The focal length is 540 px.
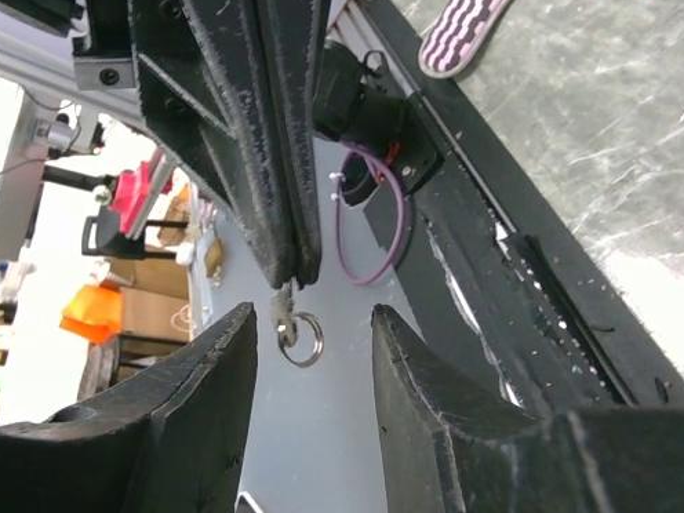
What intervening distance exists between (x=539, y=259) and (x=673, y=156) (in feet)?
0.383

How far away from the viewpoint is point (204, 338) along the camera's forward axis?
113 millimetres

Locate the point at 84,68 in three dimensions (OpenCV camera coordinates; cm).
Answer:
(-7.8, -5.7, 16.1)

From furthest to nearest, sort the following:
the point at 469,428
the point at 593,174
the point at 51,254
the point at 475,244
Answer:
the point at 51,254 > the point at 475,244 > the point at 593,174 > the point at 469,428

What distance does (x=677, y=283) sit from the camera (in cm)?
33.5

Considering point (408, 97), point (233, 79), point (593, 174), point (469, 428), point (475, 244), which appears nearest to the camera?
point (469, 428)

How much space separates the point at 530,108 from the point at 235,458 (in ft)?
1.414

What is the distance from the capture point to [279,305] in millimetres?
147

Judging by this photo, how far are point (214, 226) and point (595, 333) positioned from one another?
2.470ft

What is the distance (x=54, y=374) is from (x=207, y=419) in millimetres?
2577

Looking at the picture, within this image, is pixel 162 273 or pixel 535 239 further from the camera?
pixel 162 273

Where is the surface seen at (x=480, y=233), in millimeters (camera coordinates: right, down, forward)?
(121, -20, 475)

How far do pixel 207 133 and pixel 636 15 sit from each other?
386mm

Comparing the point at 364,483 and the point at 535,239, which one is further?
the point at 364,483

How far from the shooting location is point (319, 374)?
616mm

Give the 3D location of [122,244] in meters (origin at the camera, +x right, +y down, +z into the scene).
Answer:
(-0.704, -0.038, 1.720)

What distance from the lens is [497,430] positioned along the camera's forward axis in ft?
0.224

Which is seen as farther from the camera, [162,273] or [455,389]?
[162,273]

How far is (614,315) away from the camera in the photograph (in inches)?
14.38

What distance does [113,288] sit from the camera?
245.7cm

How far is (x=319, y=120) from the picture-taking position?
0.531m

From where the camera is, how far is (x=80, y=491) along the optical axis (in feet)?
0.170

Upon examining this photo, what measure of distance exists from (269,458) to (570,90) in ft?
1.700
